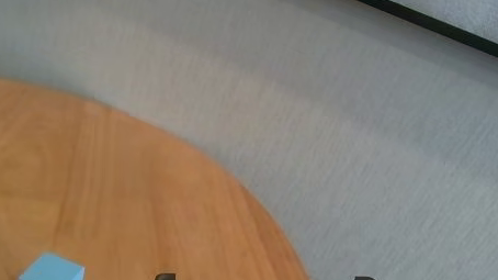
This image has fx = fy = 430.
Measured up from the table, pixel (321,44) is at 0.18 meters.
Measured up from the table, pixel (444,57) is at 0.21 meters.
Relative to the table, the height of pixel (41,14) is 0.08 meters.
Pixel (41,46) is 0.04 meters above the table.
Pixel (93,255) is 0.00 meters above the table.
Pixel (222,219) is 0.00 meters above the table.
